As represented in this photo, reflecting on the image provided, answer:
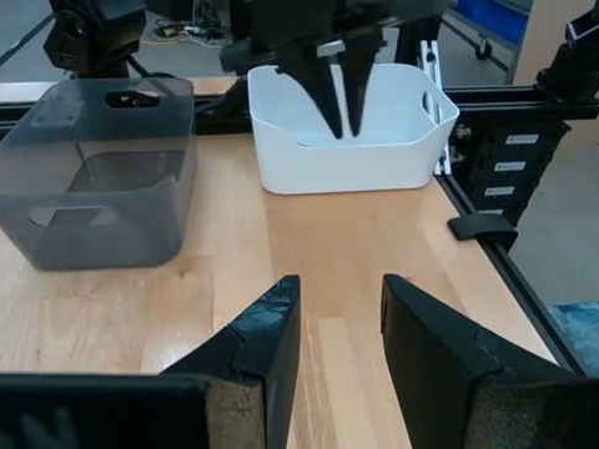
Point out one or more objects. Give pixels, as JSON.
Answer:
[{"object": "white bin", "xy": [350, 129]}]

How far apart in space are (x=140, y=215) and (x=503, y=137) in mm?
476

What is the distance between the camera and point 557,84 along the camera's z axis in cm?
54.0

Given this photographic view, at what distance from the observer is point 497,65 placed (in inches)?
115.80

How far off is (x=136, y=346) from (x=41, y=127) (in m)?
0.230

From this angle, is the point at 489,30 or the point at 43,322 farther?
the point at 489,30

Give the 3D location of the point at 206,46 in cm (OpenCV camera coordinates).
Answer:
(-71.2, -136.1, 309.9)

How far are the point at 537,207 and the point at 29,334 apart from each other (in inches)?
75.31

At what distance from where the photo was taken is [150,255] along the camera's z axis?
0.322 meters

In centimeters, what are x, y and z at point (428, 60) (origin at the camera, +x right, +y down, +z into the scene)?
(14.6, -18.5, 45.5)

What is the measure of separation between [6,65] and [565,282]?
3.578m

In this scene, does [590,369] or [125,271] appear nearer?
[590,369]

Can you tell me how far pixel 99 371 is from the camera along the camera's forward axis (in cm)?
26.4

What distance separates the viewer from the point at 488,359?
6.2 cm

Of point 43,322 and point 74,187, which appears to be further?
point 74,187

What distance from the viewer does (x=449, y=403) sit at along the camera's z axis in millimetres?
66

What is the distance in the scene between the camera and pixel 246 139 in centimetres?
49.1

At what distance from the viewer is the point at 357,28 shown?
0.305 metres
